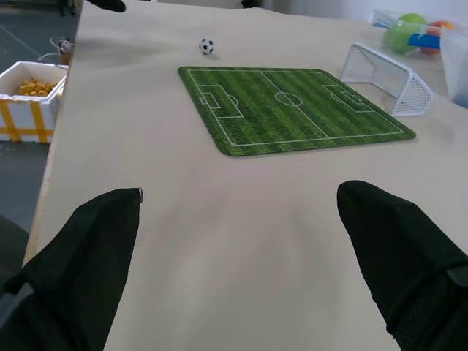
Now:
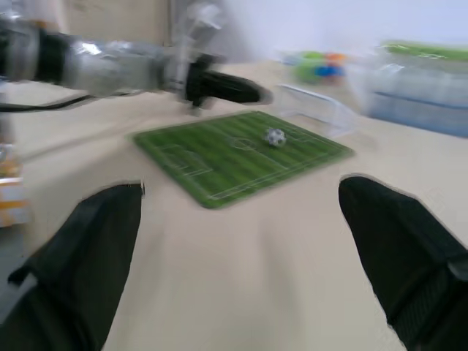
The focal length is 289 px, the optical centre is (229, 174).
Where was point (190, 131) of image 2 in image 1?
[239, 75]
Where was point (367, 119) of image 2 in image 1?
[450, 104]
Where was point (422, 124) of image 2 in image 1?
out of view
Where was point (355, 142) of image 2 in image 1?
[422, 126]
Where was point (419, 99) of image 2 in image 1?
out of view
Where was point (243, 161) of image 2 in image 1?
[283, 117]
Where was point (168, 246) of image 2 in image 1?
[170, 180]
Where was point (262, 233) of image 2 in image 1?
[271, 194]
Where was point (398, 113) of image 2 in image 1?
out of view
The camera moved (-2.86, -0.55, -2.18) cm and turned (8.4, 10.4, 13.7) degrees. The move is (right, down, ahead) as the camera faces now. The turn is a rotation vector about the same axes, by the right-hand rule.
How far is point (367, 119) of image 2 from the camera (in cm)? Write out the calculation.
In image 1: (450, 104)
Lens distortion: small
With the camera's turn undone = (450, 104) rotated by (-8.4, -10.4, -13.7) degrees = (357, 115)
Parallax in x = 357 - 367 = -10 px
Pixels from centre = 357 - 229 = 128 px
Depth = (focal length * move right - pixels from centre * move ahead) / parallax = (289 * (-2.86) - 128 * (-2.18)) / (-10) = (-826.54 - (-279.04)) / (-10) = -547.5 / (-10) = 54.8 cm
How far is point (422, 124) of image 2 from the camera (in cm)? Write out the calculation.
In image 1: out of view, so can't triangulate
Estimated depth ~ 49.6 cm
